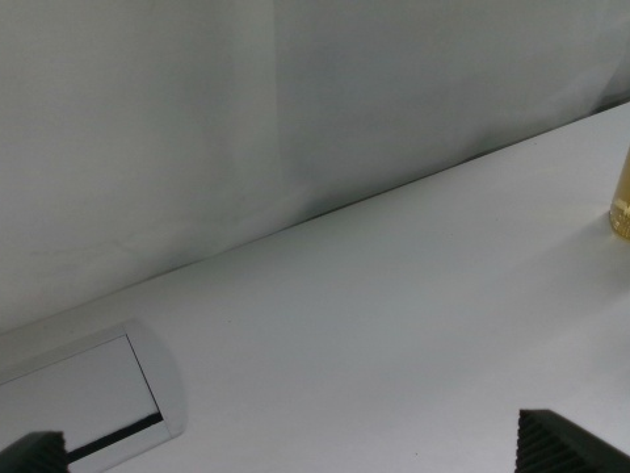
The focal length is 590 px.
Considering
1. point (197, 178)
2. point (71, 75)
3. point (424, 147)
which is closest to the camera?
point (71, 75)

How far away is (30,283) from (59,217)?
6.6cm

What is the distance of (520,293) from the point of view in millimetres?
486

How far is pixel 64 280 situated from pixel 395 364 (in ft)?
0.903

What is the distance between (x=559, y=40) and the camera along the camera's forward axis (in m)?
0.640

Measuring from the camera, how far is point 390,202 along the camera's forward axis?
1.952ft

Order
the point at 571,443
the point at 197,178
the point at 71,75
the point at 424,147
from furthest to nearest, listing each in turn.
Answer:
the point at 424,147, the point at 197,178, the point at 71,75, the point at 571,443

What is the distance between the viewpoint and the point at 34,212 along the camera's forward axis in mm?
437

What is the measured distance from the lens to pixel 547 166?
0.610 metres

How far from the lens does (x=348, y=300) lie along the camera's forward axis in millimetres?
504

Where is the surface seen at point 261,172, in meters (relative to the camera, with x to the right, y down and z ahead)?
(-0.047, -0.056, 0.522)

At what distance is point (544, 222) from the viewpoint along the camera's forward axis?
546mm

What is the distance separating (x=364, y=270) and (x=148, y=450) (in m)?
0.229

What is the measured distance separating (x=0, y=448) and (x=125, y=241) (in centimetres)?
17.4

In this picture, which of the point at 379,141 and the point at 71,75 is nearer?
the point at 71,75

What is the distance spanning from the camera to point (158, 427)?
42.4 centimetres

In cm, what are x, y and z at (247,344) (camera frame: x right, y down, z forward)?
(-5.4, 8.7, 47.9)

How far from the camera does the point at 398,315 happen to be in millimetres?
485

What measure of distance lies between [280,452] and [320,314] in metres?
0.125

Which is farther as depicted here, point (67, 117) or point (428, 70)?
point (428, 70)

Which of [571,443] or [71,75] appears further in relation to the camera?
[71,75]

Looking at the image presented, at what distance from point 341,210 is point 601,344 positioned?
0.857 feet

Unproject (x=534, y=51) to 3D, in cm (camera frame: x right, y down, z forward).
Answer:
(23.1, -19.4, 62.7)
